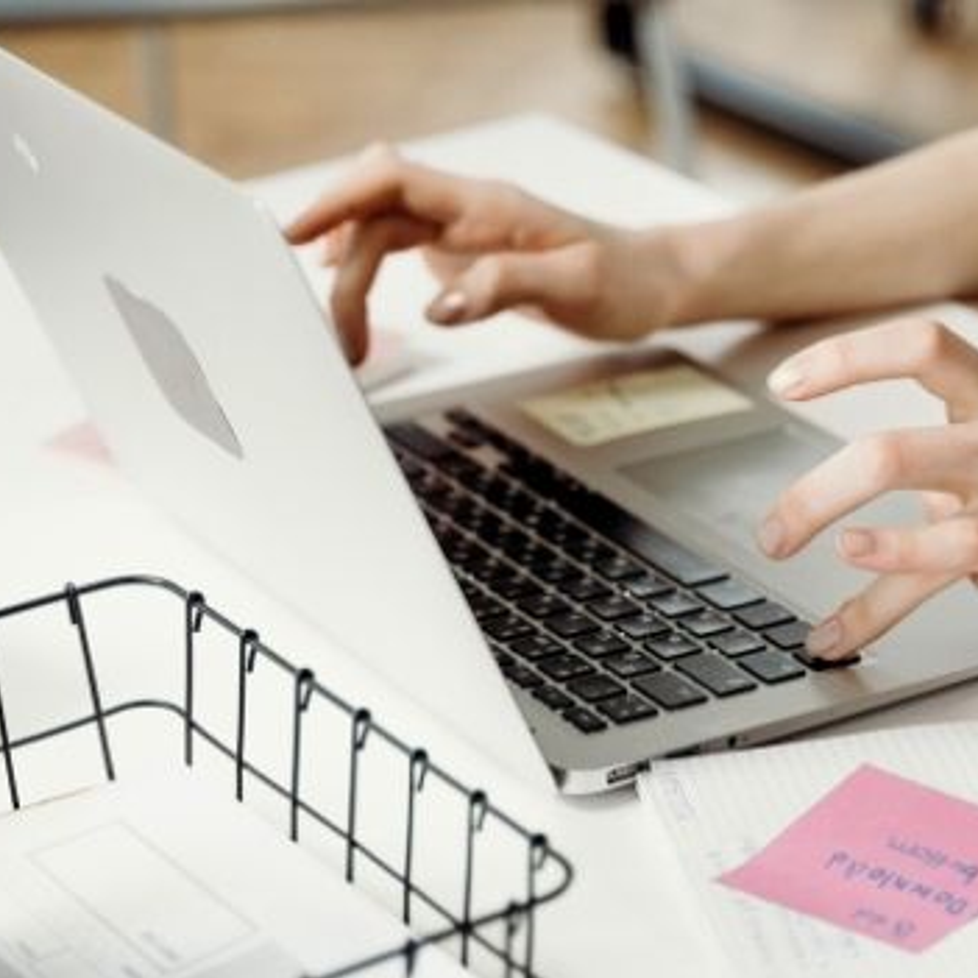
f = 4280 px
Along the viewing direction, how far away is the spot at (555, 165)?
A: 191cm B: 97cm
A: 191cm
Along the viewing direction, how far away is the laptop keyboard?
A: 144cm B: 277cm C: 75cm
A: 144cm
Along the viewing direction, how far away is the laptop trackpad?
A: 107cm B: 153cm
B: 153cm
